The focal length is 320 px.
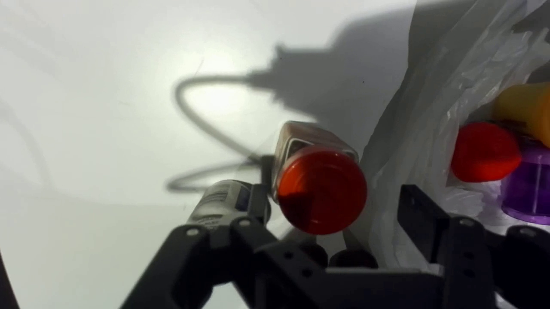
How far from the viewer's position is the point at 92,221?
271 mm

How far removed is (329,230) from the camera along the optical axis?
153 mm

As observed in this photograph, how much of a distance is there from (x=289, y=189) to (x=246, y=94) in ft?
0.394

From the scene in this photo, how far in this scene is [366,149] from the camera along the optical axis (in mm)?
258

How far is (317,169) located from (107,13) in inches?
7.89

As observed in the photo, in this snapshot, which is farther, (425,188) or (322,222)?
(425,188)

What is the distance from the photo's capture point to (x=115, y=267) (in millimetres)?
282

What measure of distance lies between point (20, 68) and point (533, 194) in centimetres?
39.6

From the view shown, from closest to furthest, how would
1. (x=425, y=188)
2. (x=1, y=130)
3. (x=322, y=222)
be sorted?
(x=322, y=222), (x=425, y=188), (x=1, y=130)

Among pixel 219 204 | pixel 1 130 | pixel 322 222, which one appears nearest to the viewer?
pixel 322 222

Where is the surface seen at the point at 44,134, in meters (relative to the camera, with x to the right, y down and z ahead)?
(-0.185, -0.018, 0.253)

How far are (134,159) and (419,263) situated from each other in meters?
0.242

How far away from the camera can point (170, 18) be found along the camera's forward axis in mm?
233

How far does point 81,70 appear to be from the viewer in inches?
9.49

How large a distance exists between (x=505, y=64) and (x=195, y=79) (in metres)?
0.236

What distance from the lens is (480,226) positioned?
11.9 cm

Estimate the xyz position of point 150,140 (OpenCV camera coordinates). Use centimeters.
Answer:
(-10.2, -1.3, 25.4)

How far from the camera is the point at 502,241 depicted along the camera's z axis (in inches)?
4.57

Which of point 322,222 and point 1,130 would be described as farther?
point 1,130

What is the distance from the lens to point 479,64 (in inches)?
8.49

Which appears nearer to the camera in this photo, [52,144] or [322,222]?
[322,222]

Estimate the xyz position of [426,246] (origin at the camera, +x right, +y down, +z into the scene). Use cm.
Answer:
(6.4, 3.9, 13.6)

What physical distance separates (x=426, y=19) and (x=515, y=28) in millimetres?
65
